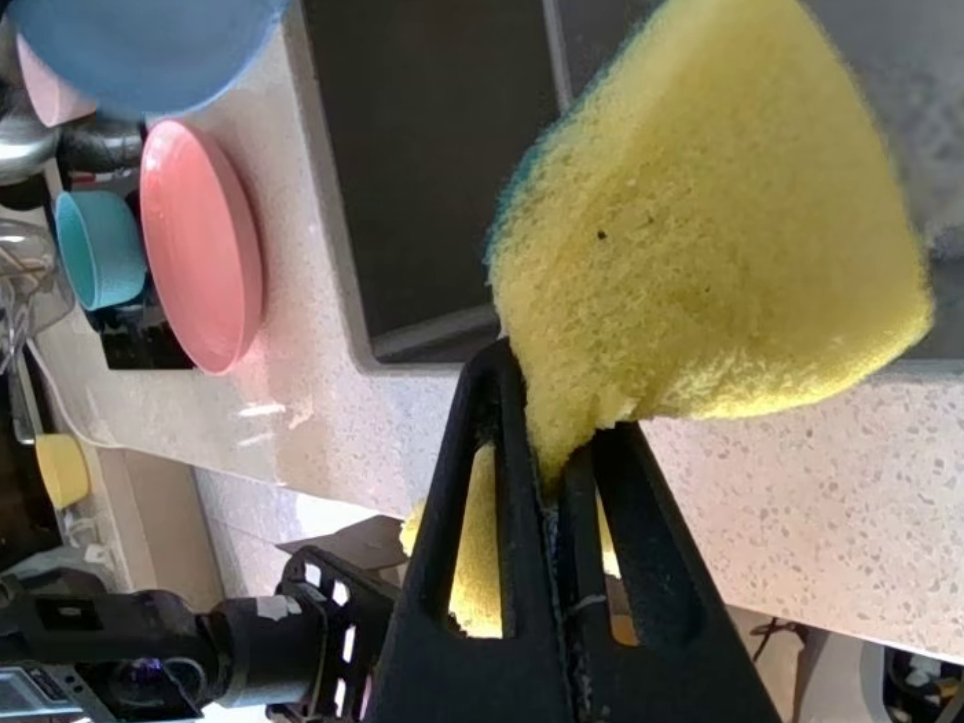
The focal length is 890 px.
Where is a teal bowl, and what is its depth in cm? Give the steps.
Location: (96, 224)
Opposite edges: (87, 192), (115, 304)
Size in the image = √((115 - 87)² + (304 - 192)²) = 115 px
True size ≈ 10.9 cm
Depth = focal length · true size / size in the image = 890 · 10.9 / 115 = 84.4 cm
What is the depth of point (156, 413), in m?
1.01
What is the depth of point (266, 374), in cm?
72.1
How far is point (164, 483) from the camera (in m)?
1.42
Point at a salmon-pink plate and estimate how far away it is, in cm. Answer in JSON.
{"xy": [201, 234], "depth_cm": 70.7}
